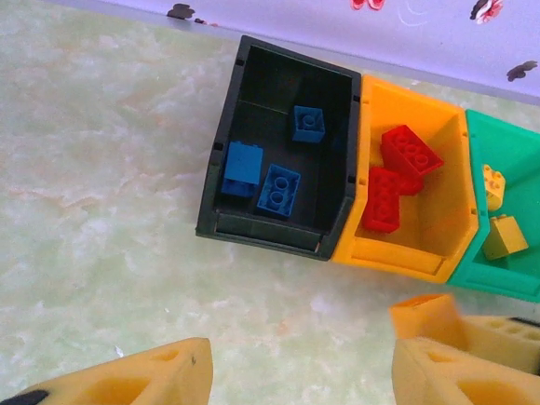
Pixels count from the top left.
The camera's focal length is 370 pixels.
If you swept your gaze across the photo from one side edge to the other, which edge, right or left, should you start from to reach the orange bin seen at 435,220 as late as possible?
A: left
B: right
A: left
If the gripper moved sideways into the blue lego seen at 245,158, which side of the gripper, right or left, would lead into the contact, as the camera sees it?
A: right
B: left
B: left
